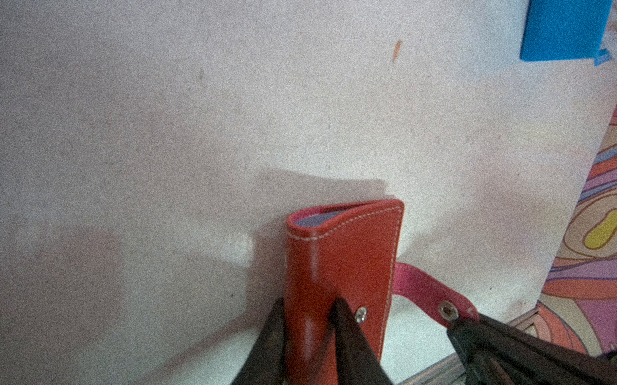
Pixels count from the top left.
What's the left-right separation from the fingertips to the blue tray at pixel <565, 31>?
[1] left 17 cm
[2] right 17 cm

2

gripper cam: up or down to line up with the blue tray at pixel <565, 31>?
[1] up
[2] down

1

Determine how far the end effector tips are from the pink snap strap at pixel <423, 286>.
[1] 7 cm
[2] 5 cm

1

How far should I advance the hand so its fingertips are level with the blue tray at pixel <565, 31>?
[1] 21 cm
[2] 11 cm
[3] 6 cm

2

